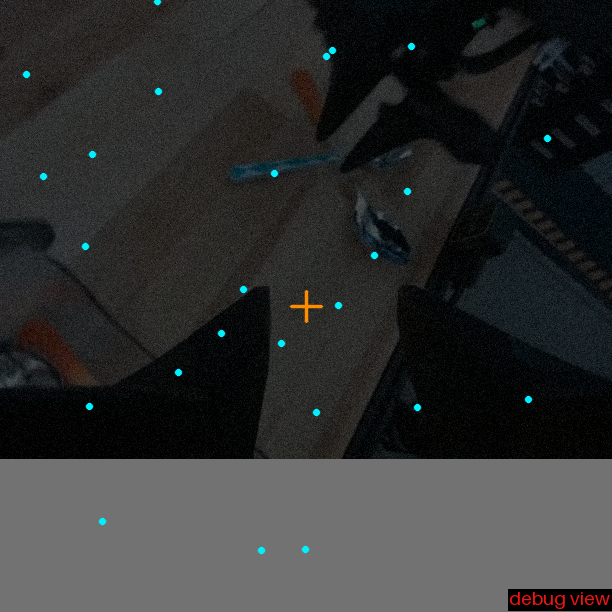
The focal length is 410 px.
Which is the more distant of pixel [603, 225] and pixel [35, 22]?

pixel [603, 225]

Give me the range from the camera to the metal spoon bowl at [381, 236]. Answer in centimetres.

35.7

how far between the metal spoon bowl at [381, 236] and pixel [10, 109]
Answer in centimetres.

29.5

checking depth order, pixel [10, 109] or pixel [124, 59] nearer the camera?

pixel [10, 109]

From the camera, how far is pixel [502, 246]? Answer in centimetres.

35.0

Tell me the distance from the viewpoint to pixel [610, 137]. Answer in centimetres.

66.1

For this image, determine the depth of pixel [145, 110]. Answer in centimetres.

32.0

